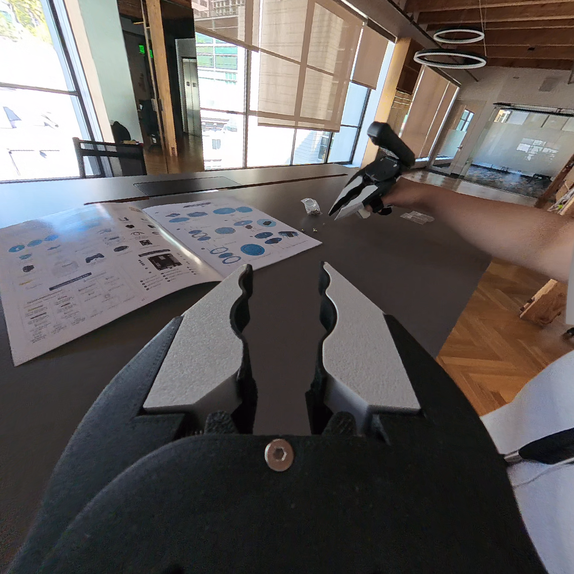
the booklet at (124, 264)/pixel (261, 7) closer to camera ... the booklet at (124, 264)
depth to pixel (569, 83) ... 482 cm
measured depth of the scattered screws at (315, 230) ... 50 cm
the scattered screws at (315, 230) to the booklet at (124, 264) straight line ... 34 cm
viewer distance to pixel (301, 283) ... 34 cm
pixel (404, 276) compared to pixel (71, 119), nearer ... pixel (404, 276)
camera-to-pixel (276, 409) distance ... 20 cm
